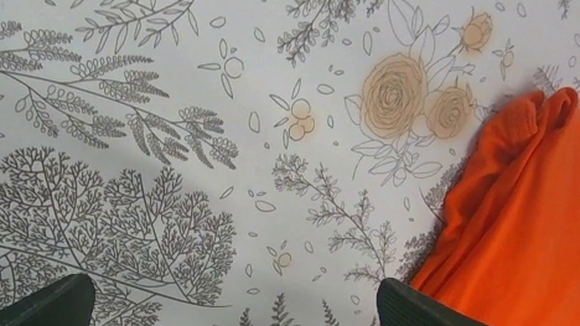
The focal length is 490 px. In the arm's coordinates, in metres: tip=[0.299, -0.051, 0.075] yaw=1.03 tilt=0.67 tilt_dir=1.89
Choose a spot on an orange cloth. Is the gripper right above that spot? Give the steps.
Orange cloth: at (536, 257)
Going straight down, the gripper lands at: (163, 220)
Gap right in the picture ≈ 0.207 m
Gap up in the picture ≈ -0.046 m
Picture right, in the arm's axes = (cos(yaw), sin(yaw)) = (cos(1.03), sin(1.03)) = (0.515, 0.857)
Picture up, in the arm's axes = (-sin(yaw), cos(yaw)) = (-0.857, 0.515)
Move = gap right × picture right + gap up × picture up = 0.207 × (0.515, 0.857) + (-0.046) × (-0.857, 0.515) = (0.146, 0.154) m
Goal = tip + move = (0.299, -0.051) + (0.146, 0.154) = (0.445, 0.103) m
Length of the move = √(0.146² + 0.154²) = 0.212 m
Lined up (within 0.02 m)? 0.212 ≥ 0.02, so no
